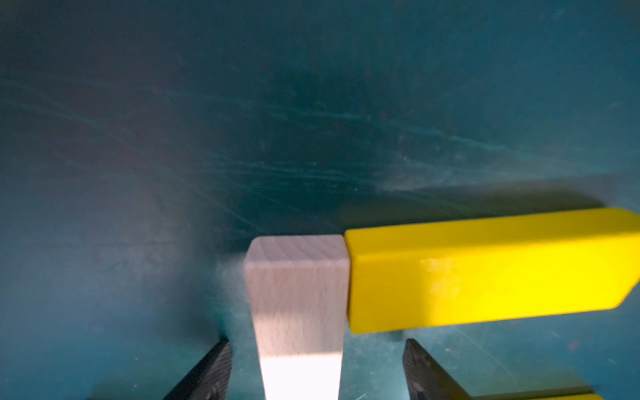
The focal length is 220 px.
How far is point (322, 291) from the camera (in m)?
0.063
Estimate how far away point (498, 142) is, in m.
0.061
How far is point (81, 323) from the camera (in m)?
0.083
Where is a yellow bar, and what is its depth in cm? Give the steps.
Position in the image: (436, 274)
Opposite edges: (490, 218), (498, 319)
Apparent size = sqrt((498 - 490)^2 + (319 - 218)^2) = 101 px
Real size ≈ 3.2 cm
Depth = focal length * real size / apparent size = 220 * 3.2 / 101 = 7.0 cm
